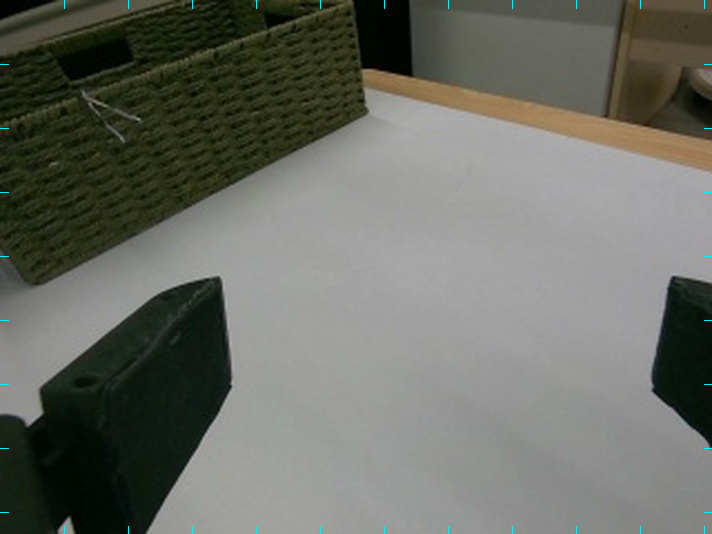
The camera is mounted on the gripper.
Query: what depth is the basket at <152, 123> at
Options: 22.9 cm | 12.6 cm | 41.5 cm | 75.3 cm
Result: 41.5 cm
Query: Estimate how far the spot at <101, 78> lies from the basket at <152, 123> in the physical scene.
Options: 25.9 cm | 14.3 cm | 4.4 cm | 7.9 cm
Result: 25.9 cm
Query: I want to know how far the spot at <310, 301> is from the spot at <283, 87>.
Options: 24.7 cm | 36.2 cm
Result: 24.7 cm
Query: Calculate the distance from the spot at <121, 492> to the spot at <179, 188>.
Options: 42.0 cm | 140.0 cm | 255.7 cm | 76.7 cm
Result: 42.0 cm
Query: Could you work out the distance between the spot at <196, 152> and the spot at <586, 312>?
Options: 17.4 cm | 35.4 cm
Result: 35.4 cm
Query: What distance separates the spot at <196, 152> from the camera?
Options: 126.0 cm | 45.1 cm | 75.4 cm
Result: 45.1 cm
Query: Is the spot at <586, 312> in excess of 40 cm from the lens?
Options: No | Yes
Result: No
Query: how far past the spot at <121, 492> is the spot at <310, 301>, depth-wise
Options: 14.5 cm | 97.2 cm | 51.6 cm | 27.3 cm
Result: 27.3 cm
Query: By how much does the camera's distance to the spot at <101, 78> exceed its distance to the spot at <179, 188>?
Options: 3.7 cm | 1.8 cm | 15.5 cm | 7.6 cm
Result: 15.5 cm
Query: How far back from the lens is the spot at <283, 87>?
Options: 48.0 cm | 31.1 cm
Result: 48.0 cm
